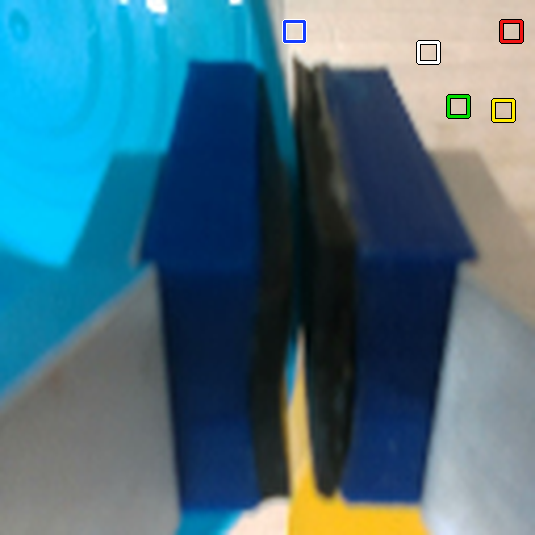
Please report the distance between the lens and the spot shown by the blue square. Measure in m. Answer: 0.170
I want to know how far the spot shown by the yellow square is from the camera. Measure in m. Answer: 0.194
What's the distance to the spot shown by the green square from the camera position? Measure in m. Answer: 0.191
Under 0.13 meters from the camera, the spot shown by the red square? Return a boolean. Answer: False
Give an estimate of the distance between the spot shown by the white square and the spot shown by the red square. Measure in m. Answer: 0.030
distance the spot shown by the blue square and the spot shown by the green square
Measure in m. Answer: 0.066
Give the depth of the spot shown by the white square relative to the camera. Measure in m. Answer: 0.181
